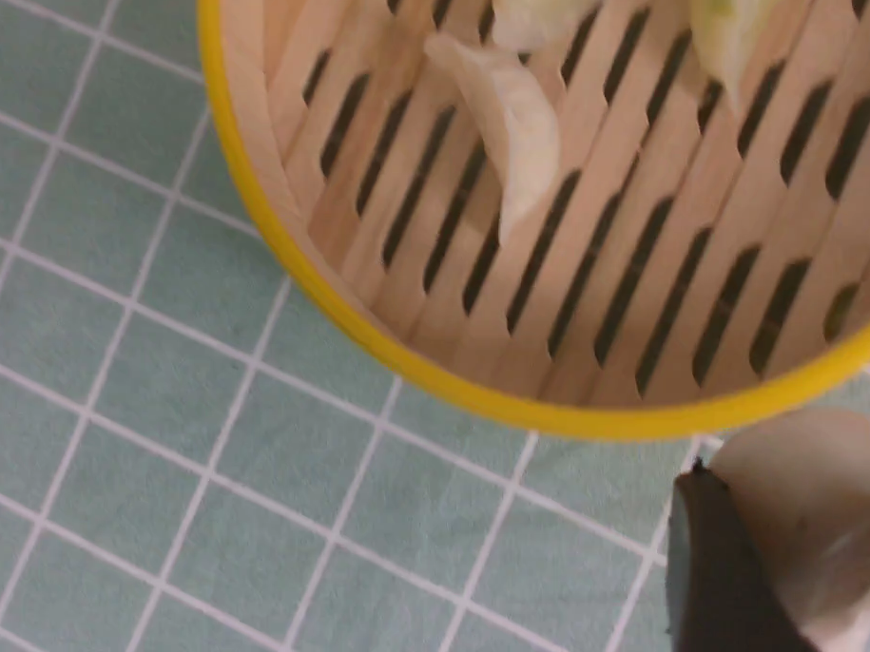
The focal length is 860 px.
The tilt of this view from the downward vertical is 11 degrees.
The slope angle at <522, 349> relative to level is 9 degrees.
